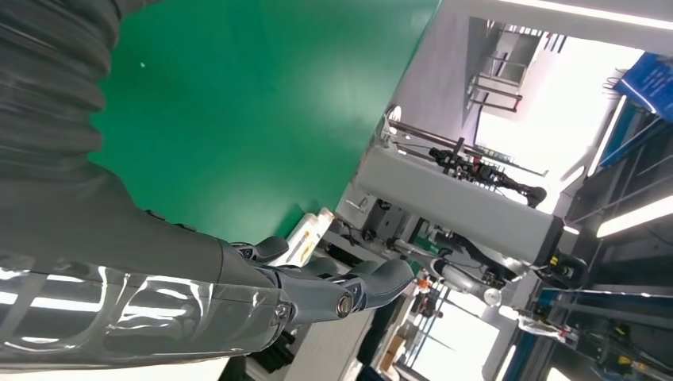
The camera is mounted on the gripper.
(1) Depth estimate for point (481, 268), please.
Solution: 157.4 cm.
